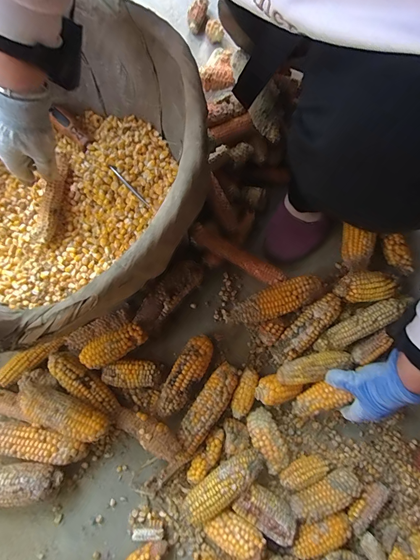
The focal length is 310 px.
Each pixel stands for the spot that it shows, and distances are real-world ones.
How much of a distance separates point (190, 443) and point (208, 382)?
0.295ft

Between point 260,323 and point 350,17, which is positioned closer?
point 350,17

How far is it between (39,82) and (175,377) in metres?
0.42

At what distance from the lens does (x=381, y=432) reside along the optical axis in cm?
52.5

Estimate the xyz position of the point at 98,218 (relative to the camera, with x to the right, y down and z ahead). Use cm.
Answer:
(-17.3, -9.6, 48.4)

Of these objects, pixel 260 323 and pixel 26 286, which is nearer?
pixel 26 286

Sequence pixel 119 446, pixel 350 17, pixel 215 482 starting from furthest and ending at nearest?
pixel 119 446 > pixel 215 482 > pixel 350 17

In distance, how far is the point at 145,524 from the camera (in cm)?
47.0

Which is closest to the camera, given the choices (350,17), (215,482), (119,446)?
(350,17)

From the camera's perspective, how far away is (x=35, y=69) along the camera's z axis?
1.100ft

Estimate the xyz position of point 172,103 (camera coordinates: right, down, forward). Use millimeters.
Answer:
(-53, -250, 442)

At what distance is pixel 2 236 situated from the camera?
1.595 ft

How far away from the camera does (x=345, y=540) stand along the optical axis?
45.4 cm

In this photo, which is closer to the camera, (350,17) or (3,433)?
(350,17)

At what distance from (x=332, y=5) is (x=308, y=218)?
38.1 centimetres

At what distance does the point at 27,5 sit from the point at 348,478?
69.0 cm

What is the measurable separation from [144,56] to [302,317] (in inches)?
17.61

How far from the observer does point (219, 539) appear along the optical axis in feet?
1.43

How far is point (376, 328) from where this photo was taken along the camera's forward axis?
1.688 ft

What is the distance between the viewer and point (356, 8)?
167mm

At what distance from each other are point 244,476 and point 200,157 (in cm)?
43.1

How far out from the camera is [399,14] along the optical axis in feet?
0.52

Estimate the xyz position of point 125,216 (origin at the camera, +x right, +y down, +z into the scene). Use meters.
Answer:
(-0.130, -0.097, 0.479)
